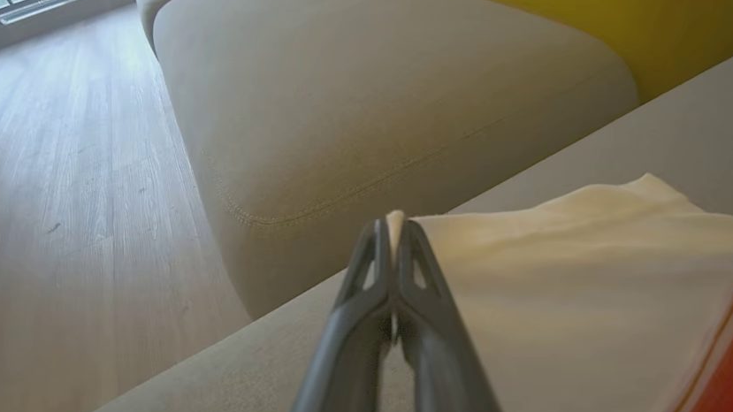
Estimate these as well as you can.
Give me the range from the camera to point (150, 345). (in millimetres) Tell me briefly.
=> The estimated depth of point (150, 345) from the camera is 835 millimetres.
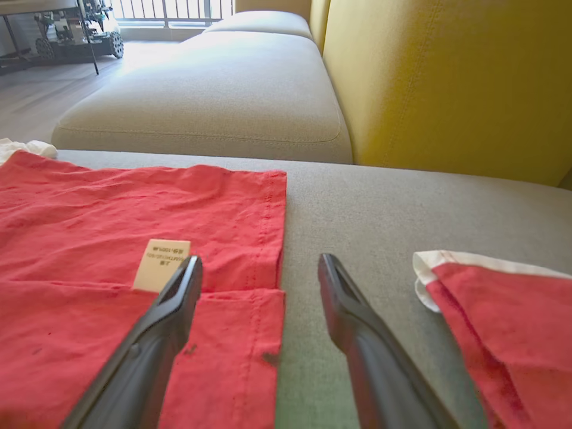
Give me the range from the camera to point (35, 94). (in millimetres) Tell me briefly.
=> The estimated depth of point (35, 94) from the camera is 1675 millimetres.
